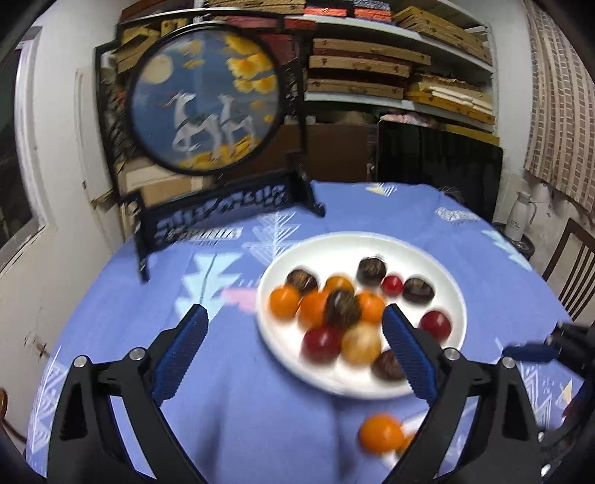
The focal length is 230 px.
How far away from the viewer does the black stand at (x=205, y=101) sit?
31.8 cm from the camera.

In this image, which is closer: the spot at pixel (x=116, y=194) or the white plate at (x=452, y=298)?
The white plate at (x=452, y=298) is nearer.

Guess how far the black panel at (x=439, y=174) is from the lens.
It's about 105.4 cm away.

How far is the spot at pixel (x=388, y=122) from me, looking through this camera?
Approximately 95.5 cm.

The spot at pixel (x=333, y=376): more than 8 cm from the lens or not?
Yes.

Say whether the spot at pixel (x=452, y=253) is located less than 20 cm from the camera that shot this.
No.

